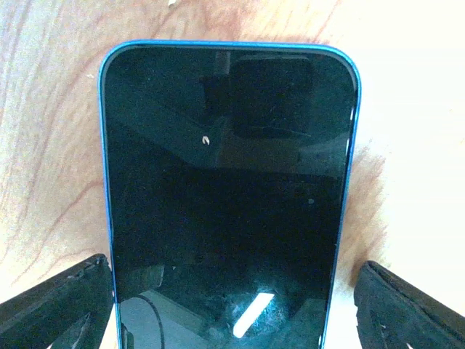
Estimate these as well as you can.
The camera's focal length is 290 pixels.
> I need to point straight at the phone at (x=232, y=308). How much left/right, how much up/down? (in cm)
0.1 cm to the left, 1.2 cm down
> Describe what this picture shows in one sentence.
A dark, glossy, phone-like rectangle with rounded corners and a blue edge is on a pale wood-grain surface, with dark gripper fingers at the lower left and right.
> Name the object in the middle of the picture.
A flat, glossy, phone-like device
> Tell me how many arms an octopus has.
An octopus has eight arms.
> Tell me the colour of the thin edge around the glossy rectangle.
Blue
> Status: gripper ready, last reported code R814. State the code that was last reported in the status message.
The last reported code was R814.
